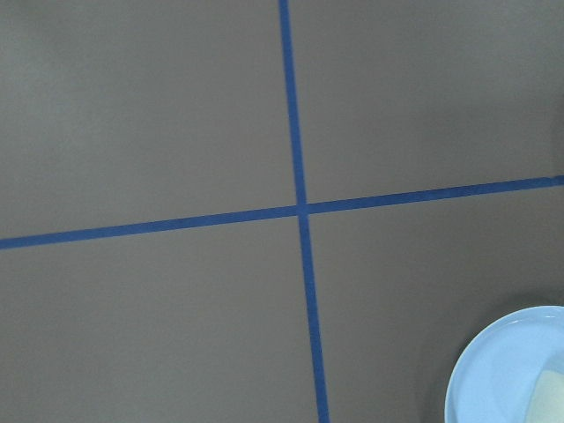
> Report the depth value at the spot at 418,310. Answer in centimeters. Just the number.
37.8
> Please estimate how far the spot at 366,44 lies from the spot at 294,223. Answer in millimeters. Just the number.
190
